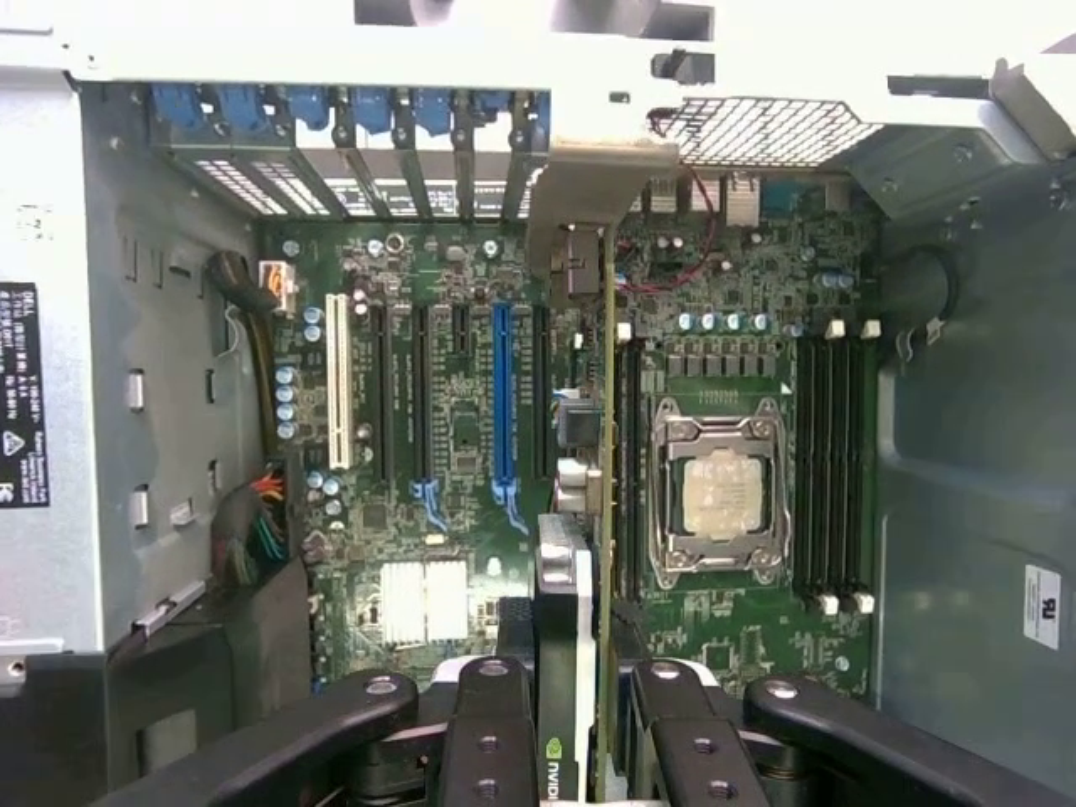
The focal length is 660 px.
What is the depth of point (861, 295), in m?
0.36
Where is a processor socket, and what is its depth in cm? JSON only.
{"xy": [722, 498], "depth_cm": 35.1}
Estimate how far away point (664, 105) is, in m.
0.20
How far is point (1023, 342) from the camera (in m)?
0.26
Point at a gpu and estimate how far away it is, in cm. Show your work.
Location: (567, 654)
Opposite edges: (537, 657), (595, 655)
Size in pixels = √((595 − 537)² + (657 − 655)²) = 58 px
Actual size ≈ 1.1 cm
Distance from the camera = focal length × actual size / size in pixels = 660 × 1.1 / 58 = 12.5 cm
